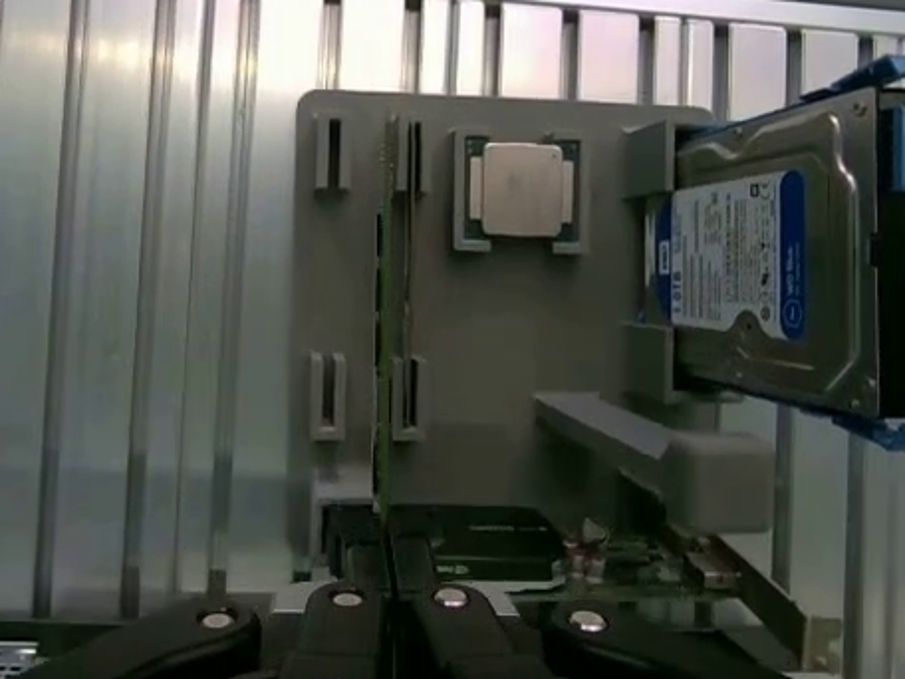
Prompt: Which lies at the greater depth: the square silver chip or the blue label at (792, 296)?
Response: The square silver chip.

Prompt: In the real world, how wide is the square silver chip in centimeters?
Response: 3.9 centimeters.

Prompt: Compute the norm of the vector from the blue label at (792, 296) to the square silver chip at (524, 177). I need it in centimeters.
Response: 12.8 centimeters.

